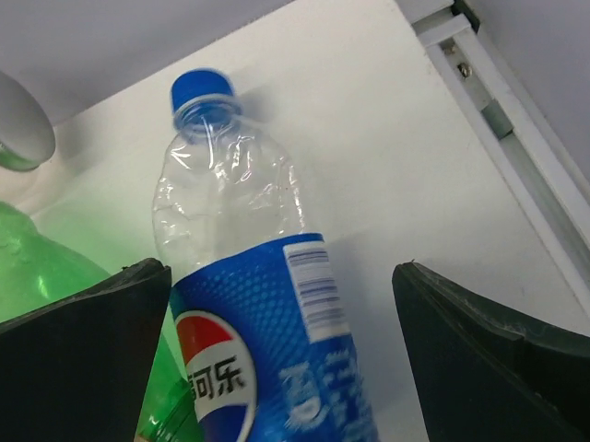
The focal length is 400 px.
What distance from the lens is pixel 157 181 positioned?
0.213 meters

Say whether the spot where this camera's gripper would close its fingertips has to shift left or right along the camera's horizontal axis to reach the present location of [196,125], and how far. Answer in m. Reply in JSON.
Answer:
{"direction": "left", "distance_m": 0.036}

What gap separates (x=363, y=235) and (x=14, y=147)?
0.171 metres

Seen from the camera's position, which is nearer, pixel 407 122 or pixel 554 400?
pixel 554 400

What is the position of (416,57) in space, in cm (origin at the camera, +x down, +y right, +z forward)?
(-8.1, 6.0, 19.7)

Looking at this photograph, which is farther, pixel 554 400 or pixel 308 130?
pixel 308 130

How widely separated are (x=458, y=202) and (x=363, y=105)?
0.065m

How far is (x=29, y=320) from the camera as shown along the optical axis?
0.081 meters

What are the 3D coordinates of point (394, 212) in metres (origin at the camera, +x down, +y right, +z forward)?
(-0.004, 0.045, 0.181)

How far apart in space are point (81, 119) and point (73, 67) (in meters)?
0.030

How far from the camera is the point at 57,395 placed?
0.077m

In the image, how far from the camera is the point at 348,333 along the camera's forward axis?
125mm

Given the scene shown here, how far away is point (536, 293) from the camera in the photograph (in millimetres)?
161

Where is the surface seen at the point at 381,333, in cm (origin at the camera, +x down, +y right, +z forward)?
(4.8, 3.7, 17.0)

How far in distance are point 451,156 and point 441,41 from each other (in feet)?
0.217

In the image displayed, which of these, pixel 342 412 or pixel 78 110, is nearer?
pixel 342 412

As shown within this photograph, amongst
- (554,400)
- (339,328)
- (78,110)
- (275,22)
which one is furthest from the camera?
(78,110)

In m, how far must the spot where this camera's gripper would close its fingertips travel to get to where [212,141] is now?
0.061

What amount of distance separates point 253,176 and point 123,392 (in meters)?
0.090

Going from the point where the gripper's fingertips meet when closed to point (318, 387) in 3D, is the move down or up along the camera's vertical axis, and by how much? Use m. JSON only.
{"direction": "down", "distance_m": 0.028}

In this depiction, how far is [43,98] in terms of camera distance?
0.227m

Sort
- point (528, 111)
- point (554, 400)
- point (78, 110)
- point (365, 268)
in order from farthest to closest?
point (78, 110), point (528, 111), point (365, 268), point (554, 400)

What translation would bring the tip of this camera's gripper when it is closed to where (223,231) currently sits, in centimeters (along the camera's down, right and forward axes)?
(-1.4, -2.2, 0.1)

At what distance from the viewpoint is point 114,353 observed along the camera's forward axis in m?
0.103

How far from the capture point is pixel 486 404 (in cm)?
8.3

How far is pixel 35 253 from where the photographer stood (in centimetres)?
15.7

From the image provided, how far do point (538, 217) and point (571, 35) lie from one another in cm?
8.2
